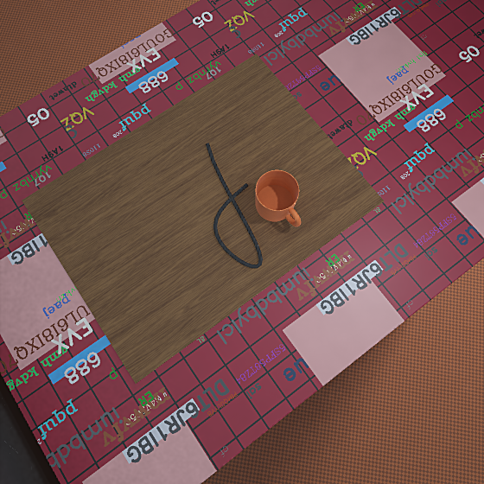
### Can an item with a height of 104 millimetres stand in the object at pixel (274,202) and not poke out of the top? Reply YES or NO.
NO

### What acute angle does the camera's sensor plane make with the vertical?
roughly 76 deg

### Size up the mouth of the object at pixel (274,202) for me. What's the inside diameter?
roughly 71 millimetres

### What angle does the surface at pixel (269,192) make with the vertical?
roughly 89 deg

